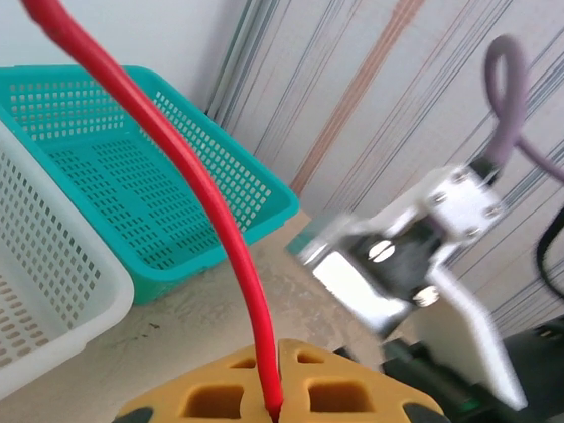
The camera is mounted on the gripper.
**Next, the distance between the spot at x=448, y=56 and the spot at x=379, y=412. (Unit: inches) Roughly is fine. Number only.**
25

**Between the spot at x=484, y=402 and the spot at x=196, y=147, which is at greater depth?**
spot at x=196, y=147

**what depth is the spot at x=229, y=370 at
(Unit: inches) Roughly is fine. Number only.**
3

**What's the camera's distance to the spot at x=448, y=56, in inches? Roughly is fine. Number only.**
23

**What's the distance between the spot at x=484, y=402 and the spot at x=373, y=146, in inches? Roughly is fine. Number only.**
23

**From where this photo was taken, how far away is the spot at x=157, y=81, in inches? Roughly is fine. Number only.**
24

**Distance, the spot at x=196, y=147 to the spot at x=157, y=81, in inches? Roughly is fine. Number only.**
5

